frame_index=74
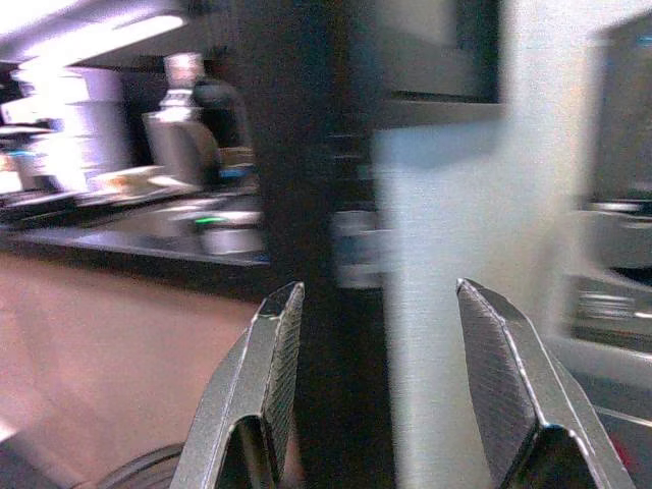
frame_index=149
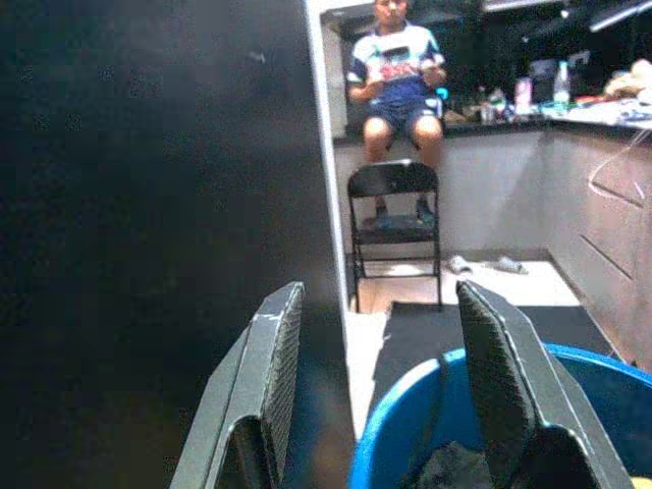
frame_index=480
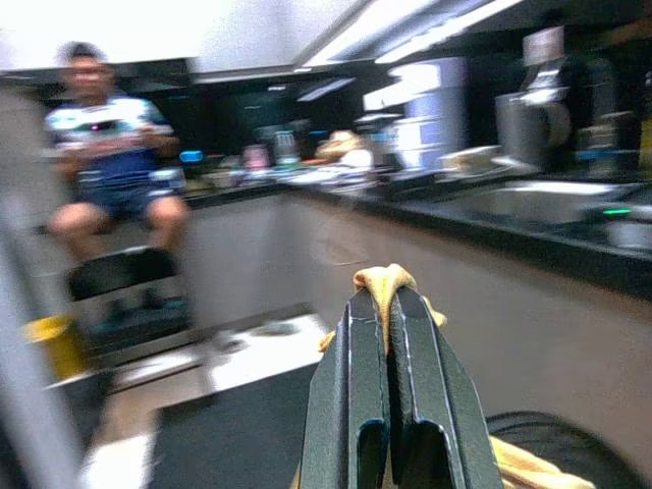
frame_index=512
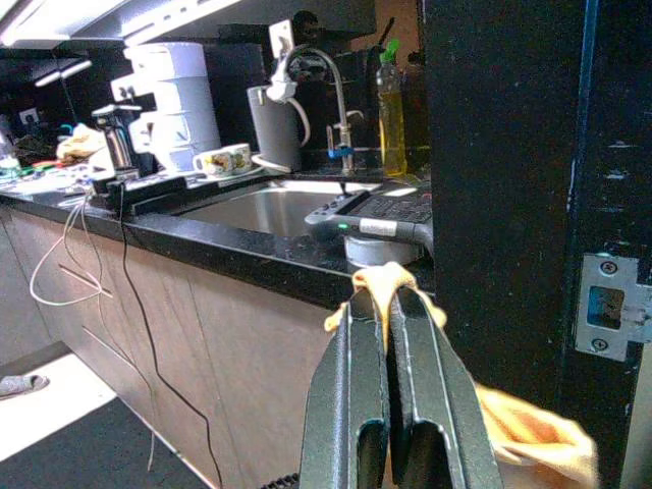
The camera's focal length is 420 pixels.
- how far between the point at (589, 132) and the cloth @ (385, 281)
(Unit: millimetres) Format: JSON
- {"result_mm": 213}
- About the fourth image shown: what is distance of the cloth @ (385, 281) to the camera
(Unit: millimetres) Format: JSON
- {"result_mm": 103}
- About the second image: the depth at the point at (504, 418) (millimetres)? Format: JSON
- {"result_mm": 74}
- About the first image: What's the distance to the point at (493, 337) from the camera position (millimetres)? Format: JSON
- {"result_mm": 84}
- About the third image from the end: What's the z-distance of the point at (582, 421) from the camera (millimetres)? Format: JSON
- {"result_mm": 63}
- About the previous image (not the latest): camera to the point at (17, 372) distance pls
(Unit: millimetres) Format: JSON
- {"result_mm": 891}
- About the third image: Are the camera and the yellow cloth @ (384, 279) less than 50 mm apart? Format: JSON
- {"result": false}
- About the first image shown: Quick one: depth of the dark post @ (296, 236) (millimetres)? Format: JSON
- {"result_mm": 376}
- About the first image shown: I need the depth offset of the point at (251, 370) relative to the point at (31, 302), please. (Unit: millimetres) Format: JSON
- {"result_mm": -848}
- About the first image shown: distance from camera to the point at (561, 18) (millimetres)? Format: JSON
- {"result_mm": 700}
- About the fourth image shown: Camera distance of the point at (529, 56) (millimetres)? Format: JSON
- {"result_mm": 249}
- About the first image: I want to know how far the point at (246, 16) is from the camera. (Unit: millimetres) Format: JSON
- {"result_mm": 329}
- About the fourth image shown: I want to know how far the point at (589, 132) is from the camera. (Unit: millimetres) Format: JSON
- {"result_mm": 245}
